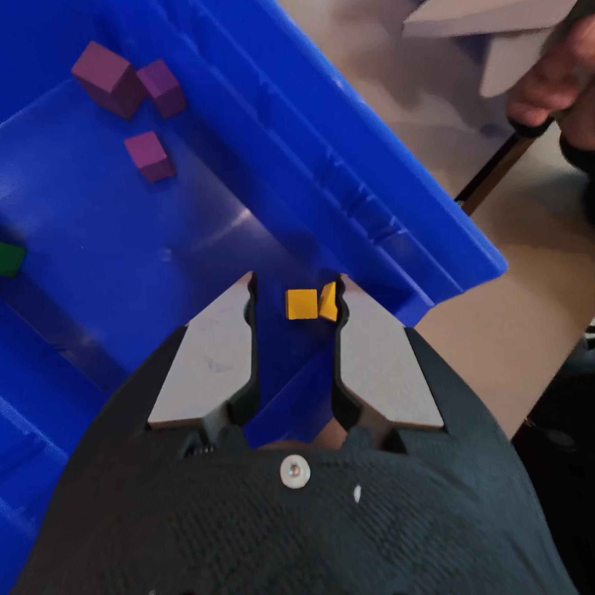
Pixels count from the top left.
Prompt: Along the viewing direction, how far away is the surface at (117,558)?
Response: 40mm

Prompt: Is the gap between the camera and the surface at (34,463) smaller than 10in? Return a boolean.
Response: true

